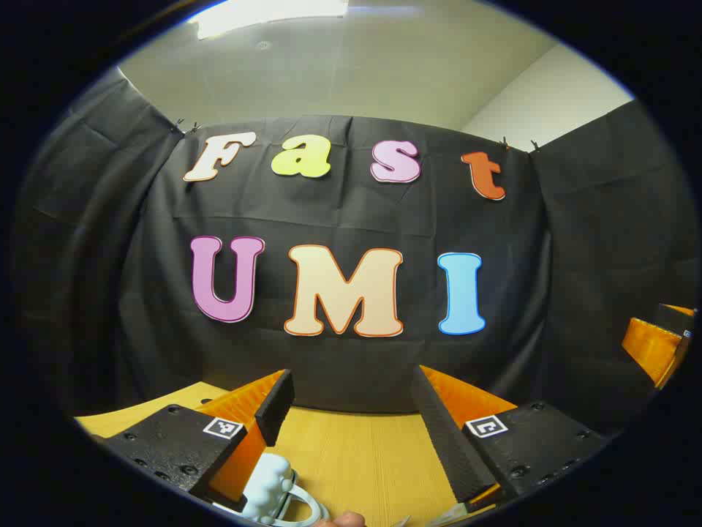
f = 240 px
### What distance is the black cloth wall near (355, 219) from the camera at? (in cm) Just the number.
71

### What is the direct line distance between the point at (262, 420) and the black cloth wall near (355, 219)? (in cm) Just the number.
68

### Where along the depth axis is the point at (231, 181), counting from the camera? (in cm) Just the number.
74

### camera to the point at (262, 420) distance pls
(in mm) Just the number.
80

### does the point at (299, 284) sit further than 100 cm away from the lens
nope

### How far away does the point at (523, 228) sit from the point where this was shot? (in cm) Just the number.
68

